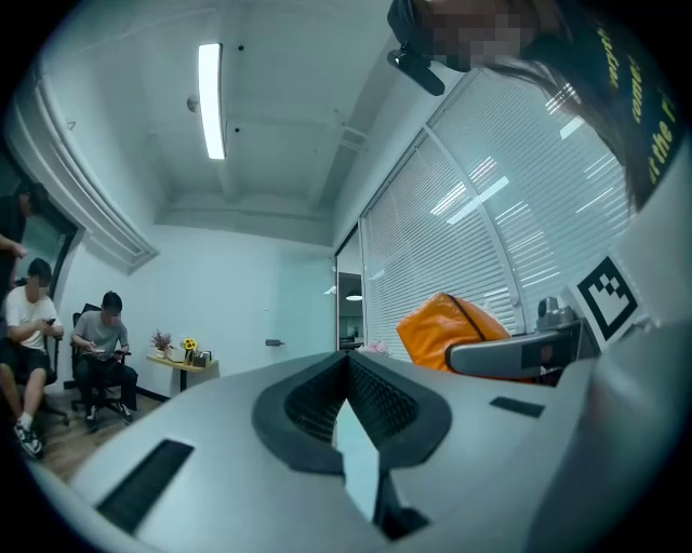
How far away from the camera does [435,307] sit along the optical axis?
0.490ft

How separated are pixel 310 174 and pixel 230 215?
58.77 inches

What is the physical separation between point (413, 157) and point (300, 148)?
5.836 feet

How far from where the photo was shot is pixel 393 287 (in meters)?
1.121

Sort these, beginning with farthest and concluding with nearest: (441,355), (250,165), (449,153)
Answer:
(250,165)
(449,153)
(441,355)

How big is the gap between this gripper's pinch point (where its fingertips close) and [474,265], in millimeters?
717

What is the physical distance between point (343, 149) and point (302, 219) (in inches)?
52.53

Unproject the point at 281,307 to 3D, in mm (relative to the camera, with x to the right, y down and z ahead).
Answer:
(-851, 433, 2040)

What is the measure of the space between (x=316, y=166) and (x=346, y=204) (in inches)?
31.12

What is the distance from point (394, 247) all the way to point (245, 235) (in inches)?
85.85

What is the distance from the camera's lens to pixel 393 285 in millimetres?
1124

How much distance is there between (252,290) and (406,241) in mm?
1943

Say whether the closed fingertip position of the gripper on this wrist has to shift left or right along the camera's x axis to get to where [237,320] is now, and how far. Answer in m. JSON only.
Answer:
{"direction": "left", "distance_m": 1.385}

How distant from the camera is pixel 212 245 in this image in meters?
1.981

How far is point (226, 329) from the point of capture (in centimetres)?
171.3

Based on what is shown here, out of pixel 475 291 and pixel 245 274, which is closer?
pixel 475 291

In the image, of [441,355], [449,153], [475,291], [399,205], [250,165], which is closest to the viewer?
[441,355]

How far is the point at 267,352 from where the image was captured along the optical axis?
179.1cm

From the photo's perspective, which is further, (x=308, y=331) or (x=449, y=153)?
(x=308, y=331)

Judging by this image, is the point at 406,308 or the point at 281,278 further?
the point at 281,278

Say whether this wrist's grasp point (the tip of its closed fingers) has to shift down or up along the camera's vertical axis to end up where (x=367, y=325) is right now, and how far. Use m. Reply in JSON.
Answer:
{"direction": "down", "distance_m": 0.384}

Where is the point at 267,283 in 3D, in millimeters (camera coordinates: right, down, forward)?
(-1068, 123, 2085)

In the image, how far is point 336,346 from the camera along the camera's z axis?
2079mm

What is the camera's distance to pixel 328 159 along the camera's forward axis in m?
2.079

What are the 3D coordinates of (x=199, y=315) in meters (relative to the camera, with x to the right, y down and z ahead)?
(-1.875, 0.531, 1.636)

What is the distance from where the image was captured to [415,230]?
3.176ft

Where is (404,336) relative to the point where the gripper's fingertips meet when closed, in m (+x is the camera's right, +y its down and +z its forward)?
(0.054, 0.012, 0.051)
